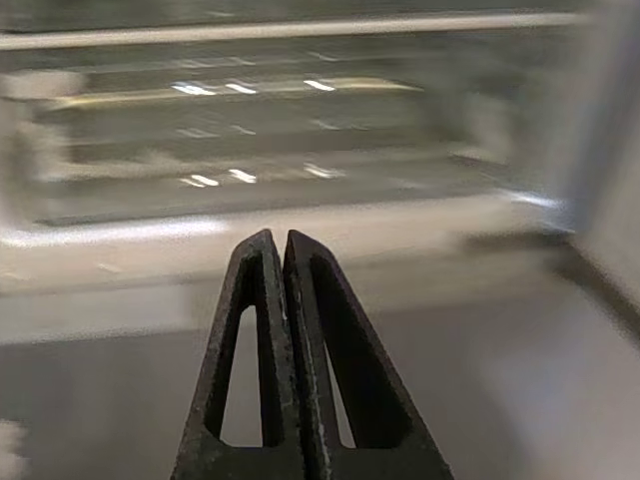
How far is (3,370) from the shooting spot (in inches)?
20.03

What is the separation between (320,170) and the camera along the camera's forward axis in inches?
22.53

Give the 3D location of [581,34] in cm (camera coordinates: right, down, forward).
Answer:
(20.1, -16.0, 54.6)

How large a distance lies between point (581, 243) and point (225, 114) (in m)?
0.313

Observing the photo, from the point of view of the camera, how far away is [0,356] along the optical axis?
49.9 cm

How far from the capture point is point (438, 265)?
0.601 meters

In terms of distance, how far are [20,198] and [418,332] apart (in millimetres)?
360

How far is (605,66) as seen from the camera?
535 mm

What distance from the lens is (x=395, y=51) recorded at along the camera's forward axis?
1.722 feet

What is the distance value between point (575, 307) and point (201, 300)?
1.093ft

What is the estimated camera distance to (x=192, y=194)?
1.812 feet

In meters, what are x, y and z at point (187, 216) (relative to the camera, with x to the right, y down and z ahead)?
(-0.117, -0.021, 0.558)

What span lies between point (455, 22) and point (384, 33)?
0.054 metres

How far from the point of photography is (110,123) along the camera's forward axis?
0.496 m

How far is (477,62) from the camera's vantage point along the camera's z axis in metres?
0.551

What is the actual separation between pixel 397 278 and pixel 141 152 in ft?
0.809

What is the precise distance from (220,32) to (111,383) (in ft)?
0.998

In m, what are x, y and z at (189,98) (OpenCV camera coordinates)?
(-0.103, -0.110, 0.501)
